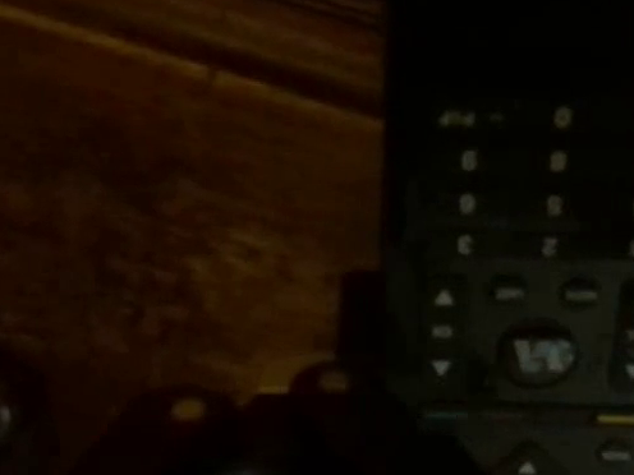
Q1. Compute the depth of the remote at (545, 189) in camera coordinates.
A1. 14.7 cm

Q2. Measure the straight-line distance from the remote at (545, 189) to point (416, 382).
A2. 4.0 cm

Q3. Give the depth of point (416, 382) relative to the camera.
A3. 16.1 cm

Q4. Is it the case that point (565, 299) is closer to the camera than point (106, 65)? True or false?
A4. true

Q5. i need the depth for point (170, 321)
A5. 21.4 cm

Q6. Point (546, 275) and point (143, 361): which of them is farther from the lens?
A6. point (143, 361)

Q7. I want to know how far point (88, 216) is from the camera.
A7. 20.7 cm

